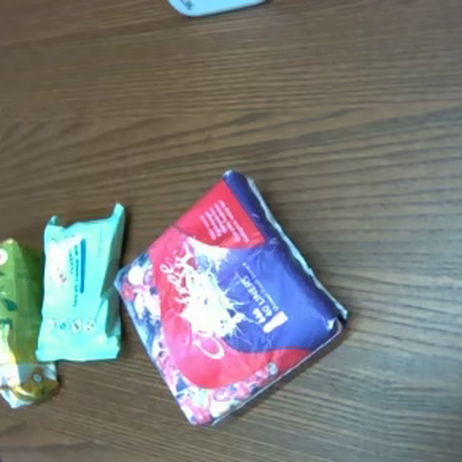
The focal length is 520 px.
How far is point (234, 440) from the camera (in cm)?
38.6
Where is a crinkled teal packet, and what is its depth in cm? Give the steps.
Position in the image: (81, 319)
Edge pixels: (78, 360), (83, 222)
Size in the image = sqrt((83 - 78)**2 + (360 - 222)**2) = 138 px
True size ~ 11.6 cm
Distance from the camera = focal length * true size / size in the image = 520 * 11.6 / 138 = 43.7 cm
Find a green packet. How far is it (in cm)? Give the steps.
Position in the image: (7, 267)
Edge pixels: (3, 242), (24, 406)
Size in the image = sqrt((24 - 3)**2 + (406 - 242)**2) = 165 px
True size ~ 14.3 cm
Distance from the camera = focal length * true size / size in the image = 520 * 14.3 / 165 = 45.1 cm
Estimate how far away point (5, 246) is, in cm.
44.9
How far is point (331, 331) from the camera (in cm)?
32.4
